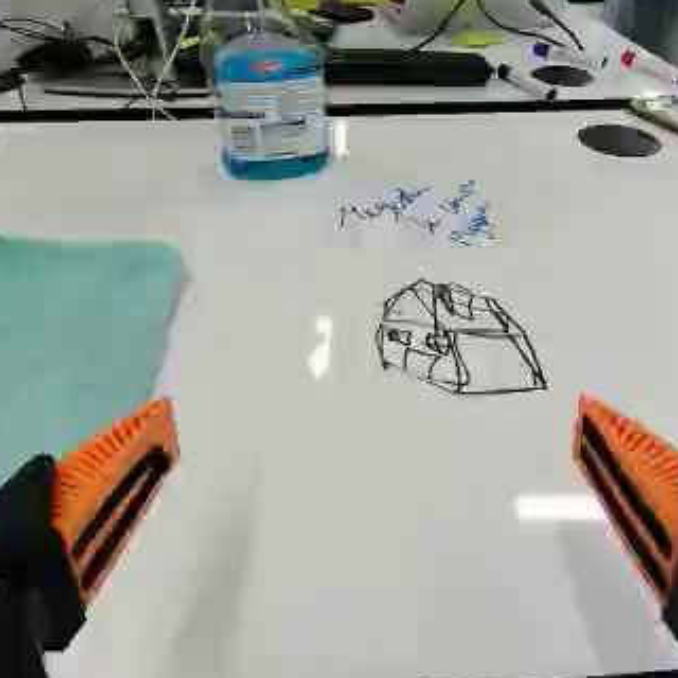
Suppose the black line drawing is dragged straight away from the spray bottle at (270,92). Which way does it move in the camera's view, right or left?
Answer:
right
If the photo were rotated 90 degrees clockwise, would the spray bottle at (270,92) appear above or below the round black disc?
Answer:
above
Horizontally in the camera view, the space between the black line drawing and the round black disc lies on which side of the black line drawing, right or left?
Answer:
right
Suppose both were swapped for identical balls at the same spots. Which ball would appear larger, the black line drawing or the round black disc?
Answer:
the black line drawing
If fog creeps into the image from the top edge, which of the black line drawing or the spray bottle at (270,92) is swallowed first?
Answer:
the spray bottle
Which has less clearance from the photo's bottom edge, the spray bottle at (270,92) or the black line drawing?
Answer:
the black line drawing
